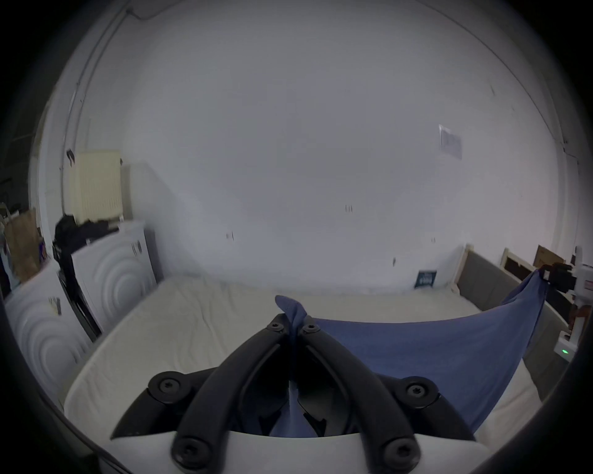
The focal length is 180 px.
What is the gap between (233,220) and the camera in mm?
939

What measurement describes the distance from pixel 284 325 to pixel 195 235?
1.087 meters

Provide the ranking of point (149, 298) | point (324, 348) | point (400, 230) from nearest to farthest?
point (324, 348)
point (149, 298)
point (400, 230)

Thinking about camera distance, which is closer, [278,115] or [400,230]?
[278,115]

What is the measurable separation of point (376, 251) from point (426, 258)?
393 millimetres

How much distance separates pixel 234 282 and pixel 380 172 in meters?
1.043

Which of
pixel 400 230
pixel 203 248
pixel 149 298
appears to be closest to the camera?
pixel 149 298

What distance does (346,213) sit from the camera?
0.894m

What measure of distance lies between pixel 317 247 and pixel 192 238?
0.775 metres

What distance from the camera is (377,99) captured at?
0.686m

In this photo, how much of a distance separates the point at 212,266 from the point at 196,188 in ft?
1.621

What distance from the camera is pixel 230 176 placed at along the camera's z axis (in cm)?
86.7

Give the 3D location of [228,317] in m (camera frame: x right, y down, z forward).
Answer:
(-0.304, 0.352, 0.691)

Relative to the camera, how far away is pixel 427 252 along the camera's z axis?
0.934 meters

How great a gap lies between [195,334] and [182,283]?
407 millimetres

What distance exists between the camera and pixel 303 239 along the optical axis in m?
0.950

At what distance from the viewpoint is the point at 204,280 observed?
3.039 ft

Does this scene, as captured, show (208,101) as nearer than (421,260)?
Yes

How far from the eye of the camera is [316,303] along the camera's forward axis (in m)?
0.852

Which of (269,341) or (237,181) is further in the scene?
(237,181)

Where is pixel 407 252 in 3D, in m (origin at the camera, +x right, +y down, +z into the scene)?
(0.681, 0.090, 0.942)

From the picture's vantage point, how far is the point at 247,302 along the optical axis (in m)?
0.803

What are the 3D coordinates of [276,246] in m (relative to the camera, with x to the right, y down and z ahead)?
(-0.110, 0.049, 0.969)
